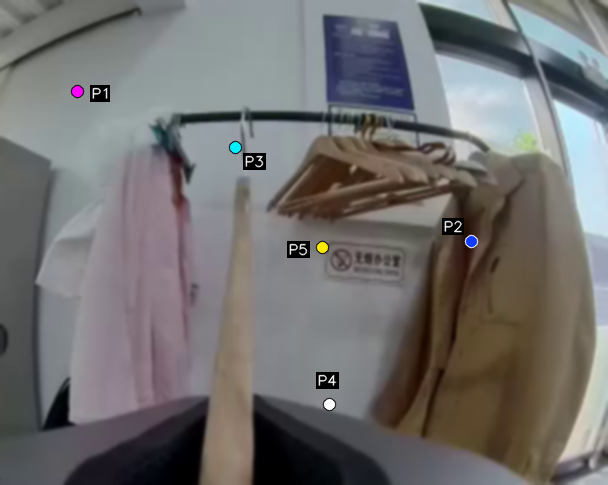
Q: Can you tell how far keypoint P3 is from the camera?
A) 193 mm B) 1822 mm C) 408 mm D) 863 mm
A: D) 863 mm
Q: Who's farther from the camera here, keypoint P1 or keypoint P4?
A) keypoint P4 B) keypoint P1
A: B) keypoint P1
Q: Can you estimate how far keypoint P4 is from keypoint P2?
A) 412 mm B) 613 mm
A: B) 613 mm
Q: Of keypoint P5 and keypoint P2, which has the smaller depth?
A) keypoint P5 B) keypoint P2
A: B) keypoint P2
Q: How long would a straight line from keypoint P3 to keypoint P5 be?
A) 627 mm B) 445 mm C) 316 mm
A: B) 445 mm
